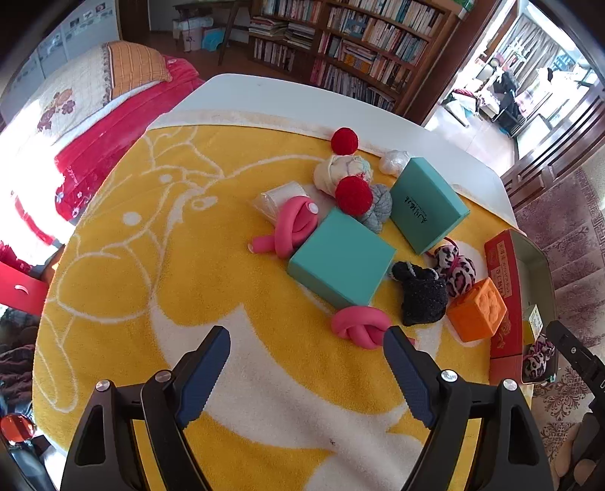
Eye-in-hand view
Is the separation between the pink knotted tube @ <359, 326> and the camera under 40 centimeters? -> Yep
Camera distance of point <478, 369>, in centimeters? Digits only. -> 22.7
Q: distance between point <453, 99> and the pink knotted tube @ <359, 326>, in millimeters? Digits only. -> 3313
